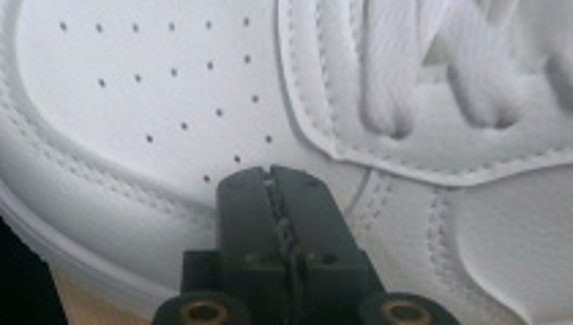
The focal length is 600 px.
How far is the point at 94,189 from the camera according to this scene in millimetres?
112

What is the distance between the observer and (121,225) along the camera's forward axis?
0.114m

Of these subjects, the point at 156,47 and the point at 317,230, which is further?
the point at 156,47

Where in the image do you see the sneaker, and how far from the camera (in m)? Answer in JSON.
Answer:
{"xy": [186, 31], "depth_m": 0.115}

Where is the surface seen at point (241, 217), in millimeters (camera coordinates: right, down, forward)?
(-7, 8, 85)

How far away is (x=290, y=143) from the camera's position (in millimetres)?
108

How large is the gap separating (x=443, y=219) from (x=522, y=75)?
0.091ft

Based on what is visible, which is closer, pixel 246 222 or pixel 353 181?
pixel 246 222

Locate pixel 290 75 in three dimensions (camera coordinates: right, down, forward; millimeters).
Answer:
(0, -16, 109)

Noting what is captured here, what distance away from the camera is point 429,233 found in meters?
0.111

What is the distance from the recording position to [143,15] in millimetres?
117

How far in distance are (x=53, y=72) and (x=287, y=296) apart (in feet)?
0.224

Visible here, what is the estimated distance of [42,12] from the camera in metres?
0.116

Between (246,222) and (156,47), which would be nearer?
(246,222)

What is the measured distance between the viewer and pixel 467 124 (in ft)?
0.339

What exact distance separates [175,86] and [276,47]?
0.067ft

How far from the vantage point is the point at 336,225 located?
0.273ft
